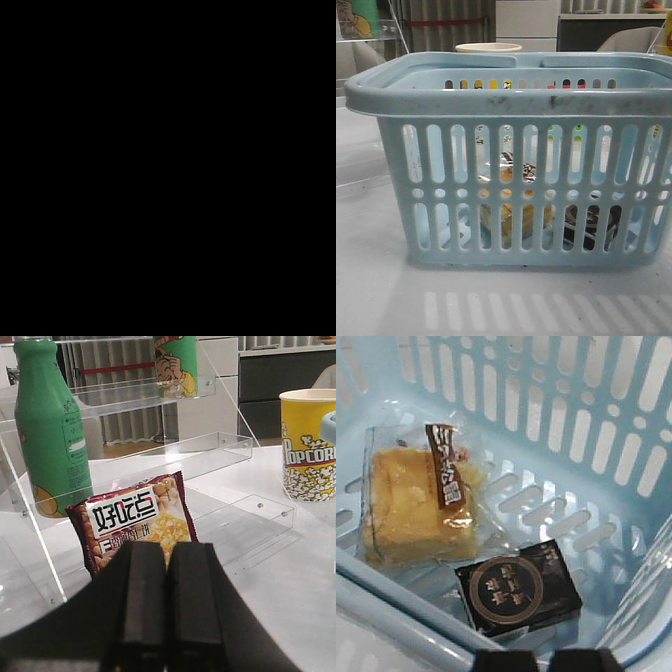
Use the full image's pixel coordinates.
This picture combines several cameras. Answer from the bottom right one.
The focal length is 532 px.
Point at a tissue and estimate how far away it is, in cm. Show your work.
Pixel: (518, 590)
Edges: (466, 608), (570, 576)
Apparent size = √((570 − 466)² + (608 − 576)²) = 109 px
True size ≈ 7.3 cm
Depth = focal length × true size ÷ apparent size = 532 × 7.3 ÷ 109 = 35.6 cm
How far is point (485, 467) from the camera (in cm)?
43.2
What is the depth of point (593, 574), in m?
0.391
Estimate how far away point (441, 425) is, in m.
0.355
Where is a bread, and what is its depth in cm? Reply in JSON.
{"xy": [416, 506], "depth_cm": 35.7}
